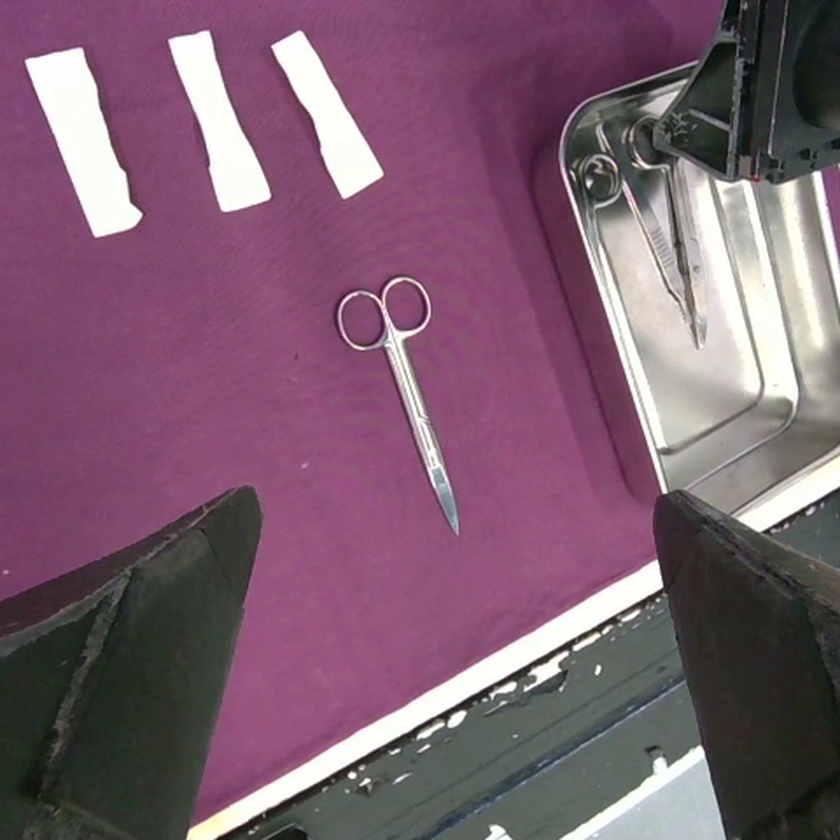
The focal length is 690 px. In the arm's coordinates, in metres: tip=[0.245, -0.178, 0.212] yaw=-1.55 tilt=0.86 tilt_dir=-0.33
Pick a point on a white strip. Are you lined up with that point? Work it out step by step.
White strip: pixel (62, 77)
Spot straight below the gripper: (313, 430)
Error right in the image ≈ -0.101 m
Error up in the image ≈ 0.149 m
Image right, in the arm's axes = (cos(yaw), sin(yaw)) = (cos(-1.55), sin(-1.55)) = (0.021, -1.000)
Image up, in the arm's axes = (-sin(yaw), cos(yaw)) = (1.000, 0.021)
Move = error right × image right + error up × image up = -0.101 × (0.021, -1.000) + 0.149 × (1.000, 0.021) = (0.147, 0.104) m
Target = tip + move = (0.245, -0.178) + (0.147, 0.104) = (0.392, -0.074) m
Length of the move = √(0.147² + 0.104²) = 0.180 m
Lined up (within 0.02 m)? 0.180 ≥ 0.02, so no
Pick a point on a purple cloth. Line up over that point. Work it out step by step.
Purple cloth: pixel (84, 385)
Spot straight below the gripper: (313, 430)
Error right in the image ≈ -0.100 m
Error up in the image ≈ 0.023 m
Image right, in the arm's axes = (cos(yaw), sin(yaw)) = (cos(-1.55), sin(-1.55)) = (0.021, -1.000)
Image up, in the arm's axes = (-sin(yaw), cos(yaw)) = (1.000, 0.021)
Move = error right × image right + error up × image up = -0.100 × (0.021, -1.000) + 0.023 × (1.000, 0.021) = (0.021, 0.100) m
Target = tip + move = (0.245, -0.178) + (0.021, 0.100) = (0.266, -0.078) m
Length of the move = √(0.021² + 0.100²) = 0.102 m
Lined up to begin with (within 0.02 m)? 0.102 ≥ 0.02, so no
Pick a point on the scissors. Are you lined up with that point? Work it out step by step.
Scissors: pixel (392, 340)
Spot straight below the gripper: (313, 430)
Error right in the image ≈ 0.040 m
Error up in the image ≈ 0.043 m
Image right, in the arm's axes = (cos(yaw), sin(yaw)) = (cos(-1.55), sin(-1.55)) = (0.021, -1.000)
Image up, in the arm's axes = (-sin(yaw), cos(yaw)) = (1.000, 0.021)
Move = error right × image right + error up × image up = 0.040 × (0.021, -1.000) + 0.043 × (1.000, 0.021) = (0.044, -0.039) m
Target = tip + move = (0.245, -0.178) + (0.044, -0.039) = (0.289, -0.217) m
Length of the move = √(0.044² + (-0.039)²) = 0.059 m
Lined up (within 0.02 m)? 0.059 ≥ 0.02, so no
